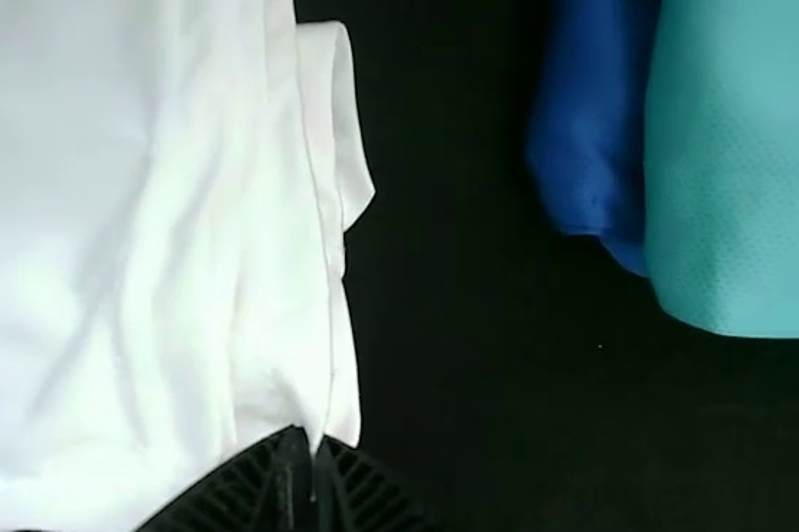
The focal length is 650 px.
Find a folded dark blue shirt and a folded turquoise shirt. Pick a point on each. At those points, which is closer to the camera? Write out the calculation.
Folded dark blue shirt: at (592, 145), depth ~ 15.1 cm
Folded turquoise shirt: at (730, 157), depth ~ 12.9 cm
Compare the depths: 12.9 < 15.1
Answer: folded turquoise shirt
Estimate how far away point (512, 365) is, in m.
0.184
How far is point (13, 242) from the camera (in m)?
0.141
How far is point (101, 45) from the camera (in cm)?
14.2
